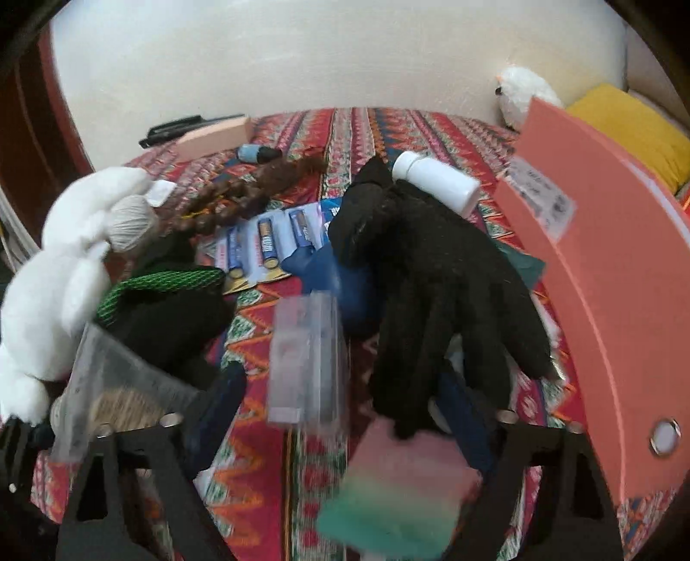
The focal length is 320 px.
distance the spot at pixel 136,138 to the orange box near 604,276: 35.4 inches
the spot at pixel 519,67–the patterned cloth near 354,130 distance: 16.1 inches
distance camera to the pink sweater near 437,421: not in this picture
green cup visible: false
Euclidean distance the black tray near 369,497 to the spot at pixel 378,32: black tray not found
